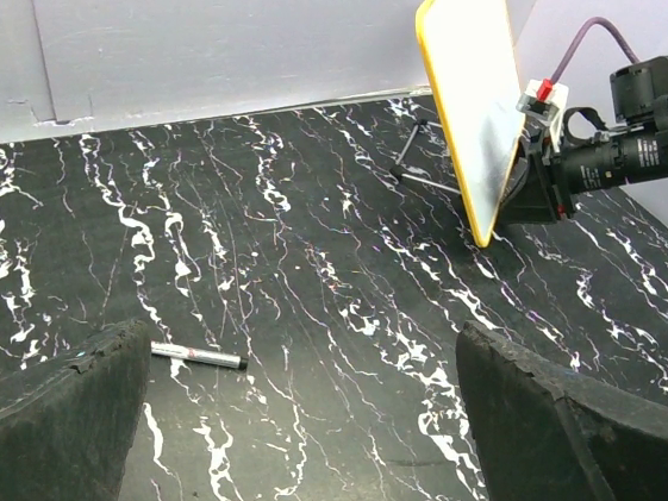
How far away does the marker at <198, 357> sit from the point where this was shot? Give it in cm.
approx. 45.0 centimetres
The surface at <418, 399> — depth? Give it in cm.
approx. 47.8 centimetres
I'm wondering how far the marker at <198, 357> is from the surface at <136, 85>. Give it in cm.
approx. 39.6 centimetres
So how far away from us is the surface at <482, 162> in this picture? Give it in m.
approx. 0.588 metres
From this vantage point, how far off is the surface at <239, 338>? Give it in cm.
approx. 48.0 centimetres
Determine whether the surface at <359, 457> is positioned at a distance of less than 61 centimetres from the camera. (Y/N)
Y
